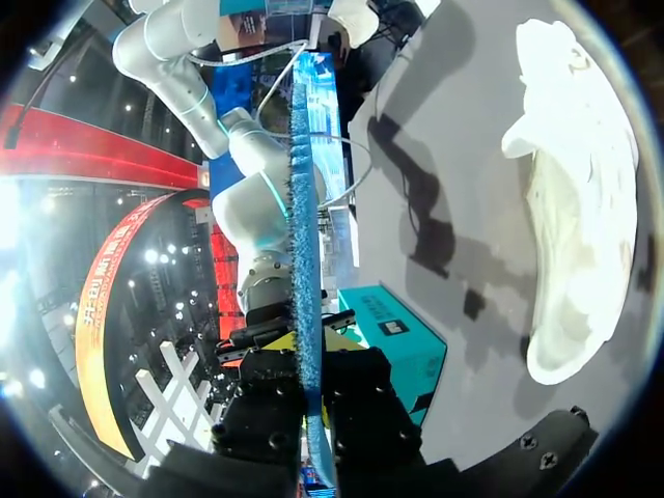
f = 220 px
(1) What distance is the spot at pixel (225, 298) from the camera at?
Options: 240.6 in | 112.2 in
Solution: 240.6 in
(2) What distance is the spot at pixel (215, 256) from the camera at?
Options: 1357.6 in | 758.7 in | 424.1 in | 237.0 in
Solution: 237.0 in
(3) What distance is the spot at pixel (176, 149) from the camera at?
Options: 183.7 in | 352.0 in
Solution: 183.7 in
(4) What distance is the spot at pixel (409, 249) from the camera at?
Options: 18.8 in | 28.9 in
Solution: 18.8 in
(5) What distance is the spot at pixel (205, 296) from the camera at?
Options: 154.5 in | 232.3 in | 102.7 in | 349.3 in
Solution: 232.3 in
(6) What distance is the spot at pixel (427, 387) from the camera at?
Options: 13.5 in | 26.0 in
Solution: 13.5 in
